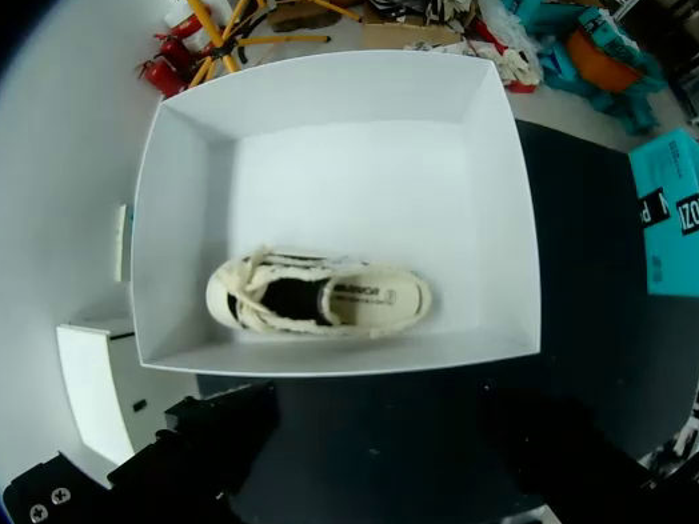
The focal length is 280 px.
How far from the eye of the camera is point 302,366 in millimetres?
224

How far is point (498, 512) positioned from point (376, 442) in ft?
0.94

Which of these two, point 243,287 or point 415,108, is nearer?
point 243,287

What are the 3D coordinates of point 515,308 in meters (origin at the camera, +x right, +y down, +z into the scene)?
(0.154, 0.041, 0.227)

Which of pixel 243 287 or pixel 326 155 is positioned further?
pixel 326 155

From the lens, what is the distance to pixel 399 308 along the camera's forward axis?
0.993 ft

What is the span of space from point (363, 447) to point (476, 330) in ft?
0.72

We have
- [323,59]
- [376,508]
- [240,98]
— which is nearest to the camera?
[323,59]

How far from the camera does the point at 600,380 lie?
0.29m

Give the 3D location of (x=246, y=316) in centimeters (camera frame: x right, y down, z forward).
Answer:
(-10.7, 5.4, 27.2)

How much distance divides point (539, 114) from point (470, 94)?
133.4cm

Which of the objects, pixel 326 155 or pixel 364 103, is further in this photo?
pixel 326 155

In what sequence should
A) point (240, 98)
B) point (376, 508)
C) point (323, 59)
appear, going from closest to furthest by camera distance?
point (323, 59) < point (240, 98) < point (376, 508)

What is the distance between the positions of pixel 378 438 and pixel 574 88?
1.91 m

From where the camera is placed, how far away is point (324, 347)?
11.45 inches

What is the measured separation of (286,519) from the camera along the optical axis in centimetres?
32.1

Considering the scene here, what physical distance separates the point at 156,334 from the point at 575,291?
0.55m

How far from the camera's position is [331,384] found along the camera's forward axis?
0.33m

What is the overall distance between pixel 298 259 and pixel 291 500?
0.38 meters

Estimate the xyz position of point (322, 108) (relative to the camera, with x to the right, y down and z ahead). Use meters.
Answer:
(-0.039, -0.199, 0.326)

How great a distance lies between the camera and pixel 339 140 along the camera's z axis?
36.1 centimetres

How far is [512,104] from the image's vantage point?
3.680 ft

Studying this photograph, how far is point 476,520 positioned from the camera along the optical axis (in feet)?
0.95
